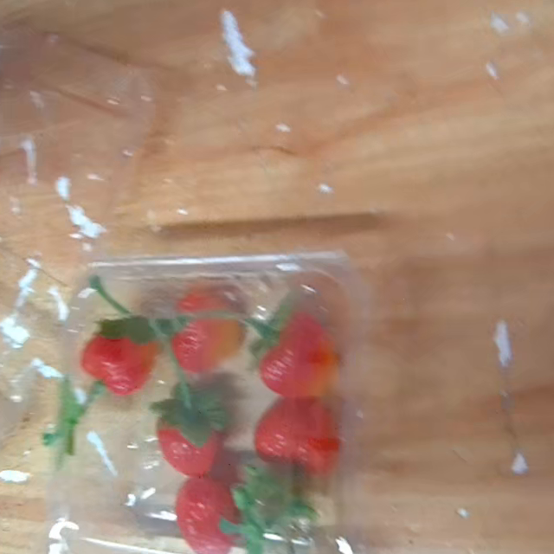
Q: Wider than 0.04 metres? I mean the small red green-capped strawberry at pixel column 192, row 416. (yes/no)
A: no
